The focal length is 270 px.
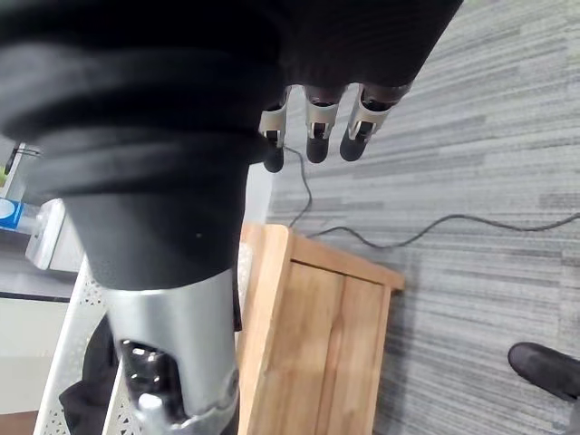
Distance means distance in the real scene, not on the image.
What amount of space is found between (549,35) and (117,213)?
0.92 metres

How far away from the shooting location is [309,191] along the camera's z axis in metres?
0.97

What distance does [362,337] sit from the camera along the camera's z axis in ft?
1.70

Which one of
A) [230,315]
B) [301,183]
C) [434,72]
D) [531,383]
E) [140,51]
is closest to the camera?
[140,51]

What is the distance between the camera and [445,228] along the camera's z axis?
636 mm

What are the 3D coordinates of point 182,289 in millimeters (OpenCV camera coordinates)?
(-18, 11, 50)

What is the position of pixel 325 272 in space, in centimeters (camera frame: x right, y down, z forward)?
(6.7, 6.8, 42.1)

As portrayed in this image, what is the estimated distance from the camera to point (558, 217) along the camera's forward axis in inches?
20.13

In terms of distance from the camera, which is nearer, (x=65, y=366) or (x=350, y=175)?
(x=65, y=366)

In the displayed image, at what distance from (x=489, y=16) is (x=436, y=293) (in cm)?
70.9

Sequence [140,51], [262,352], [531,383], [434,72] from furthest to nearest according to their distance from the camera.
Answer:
1. [434,72]
2. [531,383]
3. [262,352]
4. [140,51]

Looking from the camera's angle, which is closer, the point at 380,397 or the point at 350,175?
the point at 380,397

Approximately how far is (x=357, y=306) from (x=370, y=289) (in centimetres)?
5.5

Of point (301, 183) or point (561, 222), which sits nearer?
point (561, 222)

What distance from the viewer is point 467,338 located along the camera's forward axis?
0.56 meters

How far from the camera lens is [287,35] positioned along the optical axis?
5.7 cm

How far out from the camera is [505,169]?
0.59 meters

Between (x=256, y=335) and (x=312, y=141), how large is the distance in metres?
0.27

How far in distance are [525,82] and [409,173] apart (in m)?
0.30

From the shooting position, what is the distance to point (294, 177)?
3.408 ft

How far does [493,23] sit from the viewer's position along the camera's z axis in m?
0.68

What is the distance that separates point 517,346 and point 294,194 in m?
0.73

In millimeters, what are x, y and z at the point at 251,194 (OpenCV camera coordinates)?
(-118, -128, 1046)
